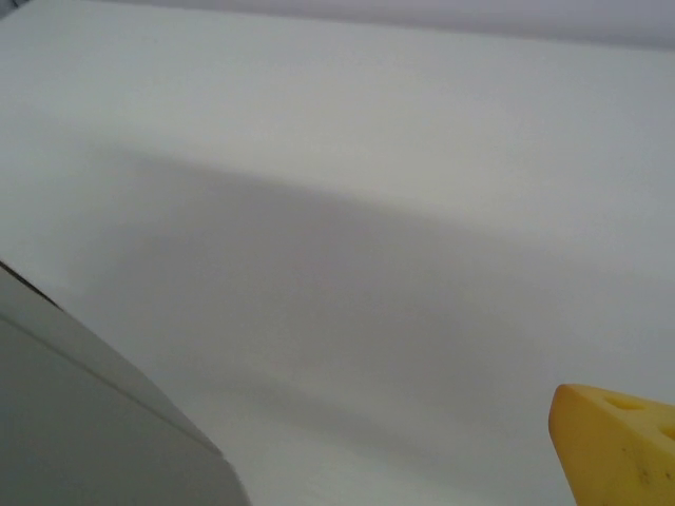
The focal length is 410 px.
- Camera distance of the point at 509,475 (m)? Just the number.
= 0.211
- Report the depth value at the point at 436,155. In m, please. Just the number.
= 0.350
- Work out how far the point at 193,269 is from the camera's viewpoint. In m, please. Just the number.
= 0.304
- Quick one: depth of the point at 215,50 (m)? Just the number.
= 0.482
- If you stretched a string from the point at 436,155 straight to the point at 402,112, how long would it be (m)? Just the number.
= 0.065
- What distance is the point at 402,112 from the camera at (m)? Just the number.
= 0.386
